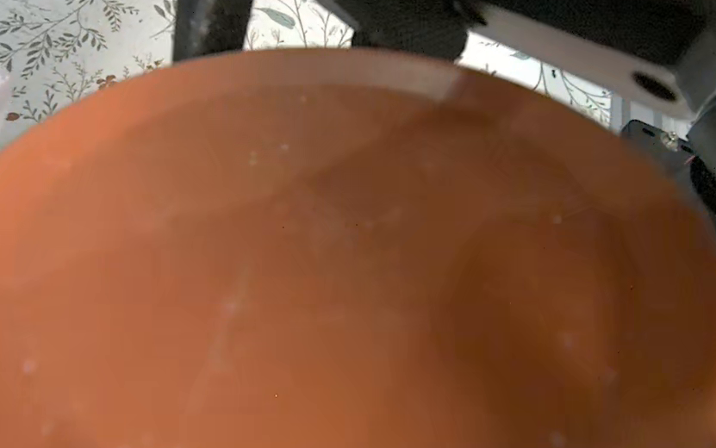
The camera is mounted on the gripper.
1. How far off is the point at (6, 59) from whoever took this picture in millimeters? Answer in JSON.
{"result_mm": 372}
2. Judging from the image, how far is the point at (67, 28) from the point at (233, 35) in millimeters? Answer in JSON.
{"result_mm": 367}
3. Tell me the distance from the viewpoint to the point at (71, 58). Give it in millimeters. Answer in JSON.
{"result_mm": 388}
